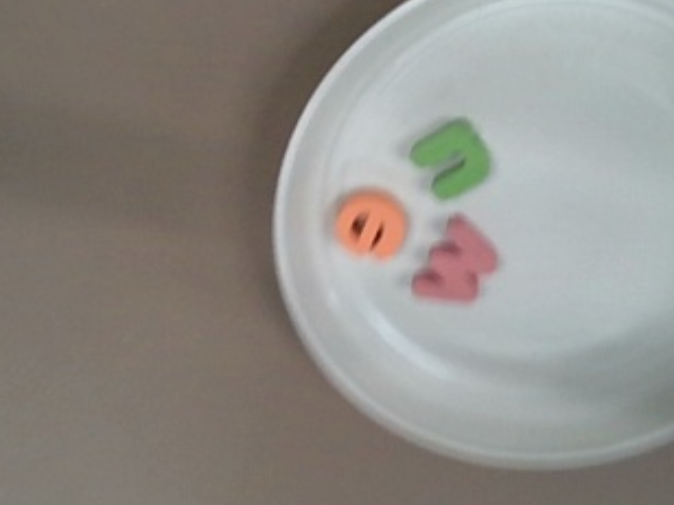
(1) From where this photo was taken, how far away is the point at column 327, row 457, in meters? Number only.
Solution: 0.375
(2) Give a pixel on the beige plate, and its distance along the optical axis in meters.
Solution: column 666, row 154, 0.293 meters
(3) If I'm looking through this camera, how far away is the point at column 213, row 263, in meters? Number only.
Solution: 0.335
